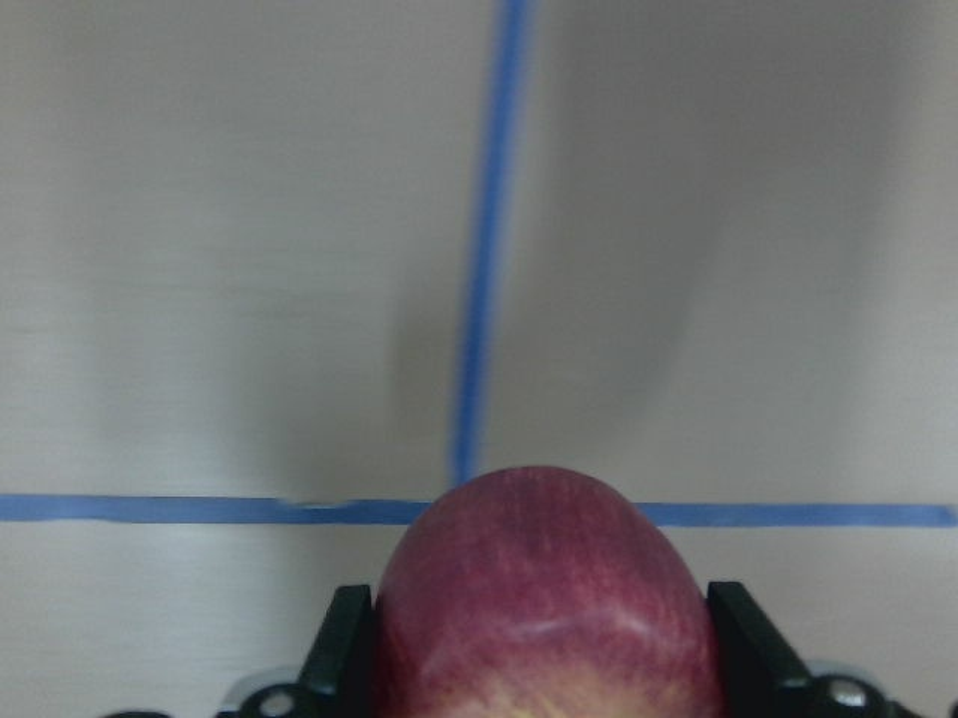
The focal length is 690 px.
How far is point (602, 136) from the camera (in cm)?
24.0
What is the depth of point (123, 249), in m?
0.229
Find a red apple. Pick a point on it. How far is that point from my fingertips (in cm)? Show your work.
Where the fingertips would meet: at (536, 610), depth ≈ 16.0 cm
Red apple: at (533, 599), depth ≈ 12.9 cm
Forward = object depth - fingertip depth = 12.9 - 16.0 = -3.1 cm
Right of the fingertips ≈ -0.3 cm
Down from the fingertips ≈ -1.3 cm
Distance = sqrt(forward^2 + right^2 + down^2) = sqrt((-3.1)^2 + (-0.3)^2 + (-1.3)^2) = 3.4 cm
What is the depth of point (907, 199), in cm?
25.8
